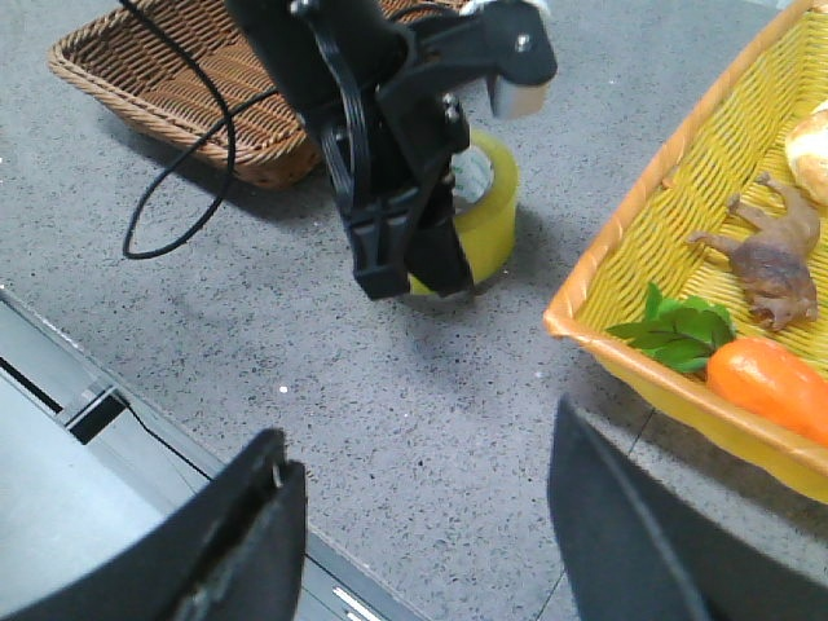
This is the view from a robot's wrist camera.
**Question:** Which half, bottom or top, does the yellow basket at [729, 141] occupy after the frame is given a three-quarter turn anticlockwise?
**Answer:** bottom

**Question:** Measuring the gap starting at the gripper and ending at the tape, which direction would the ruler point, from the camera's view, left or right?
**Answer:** right

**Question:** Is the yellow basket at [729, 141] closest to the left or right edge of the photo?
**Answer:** right

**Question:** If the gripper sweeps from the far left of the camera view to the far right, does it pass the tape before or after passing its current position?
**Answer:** after

